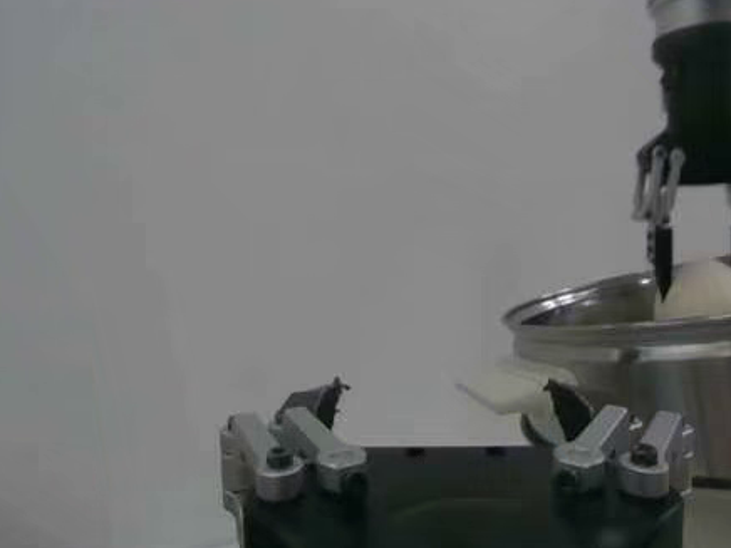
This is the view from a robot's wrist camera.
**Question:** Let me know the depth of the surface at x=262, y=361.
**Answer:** Roughly 648 mm.

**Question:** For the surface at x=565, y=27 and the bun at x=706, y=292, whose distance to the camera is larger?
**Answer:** The surface at x=565, y=27.

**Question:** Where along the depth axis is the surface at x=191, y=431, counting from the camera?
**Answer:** Roughly 643 mm.

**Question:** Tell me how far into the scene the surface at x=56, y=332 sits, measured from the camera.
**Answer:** Roughly 623 mm.

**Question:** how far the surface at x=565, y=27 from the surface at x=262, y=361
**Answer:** Roughly 553 mm.

